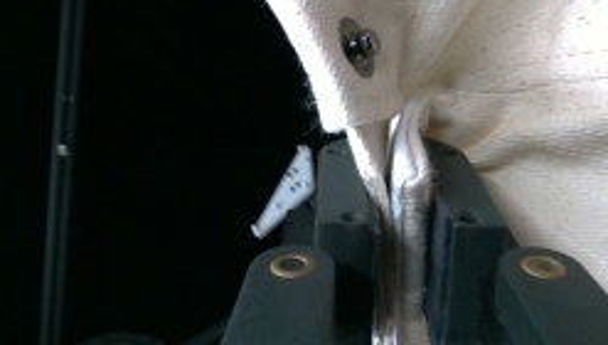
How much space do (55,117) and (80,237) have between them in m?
0.257

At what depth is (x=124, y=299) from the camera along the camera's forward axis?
122.1 cm

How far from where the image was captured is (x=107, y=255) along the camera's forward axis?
46.54 inches

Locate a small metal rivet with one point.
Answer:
(358, 40)

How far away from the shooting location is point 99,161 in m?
1.124

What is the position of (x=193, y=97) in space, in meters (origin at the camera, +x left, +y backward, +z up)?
(0.230, -1.138, 0.159)

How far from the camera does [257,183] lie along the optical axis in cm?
123.4

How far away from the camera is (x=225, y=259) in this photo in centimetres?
127.1

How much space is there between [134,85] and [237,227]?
39.0 cm

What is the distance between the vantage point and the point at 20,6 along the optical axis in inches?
39.76

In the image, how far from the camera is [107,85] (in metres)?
1.087

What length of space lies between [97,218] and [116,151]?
5.83 inches

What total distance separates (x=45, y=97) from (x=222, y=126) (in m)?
0.346

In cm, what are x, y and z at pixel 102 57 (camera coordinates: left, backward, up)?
(39.4, -107.1, 22.6)

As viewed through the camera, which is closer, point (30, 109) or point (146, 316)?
point (30, 109)

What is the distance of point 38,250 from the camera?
1144mm

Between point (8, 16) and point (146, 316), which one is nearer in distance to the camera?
point (8, 16)
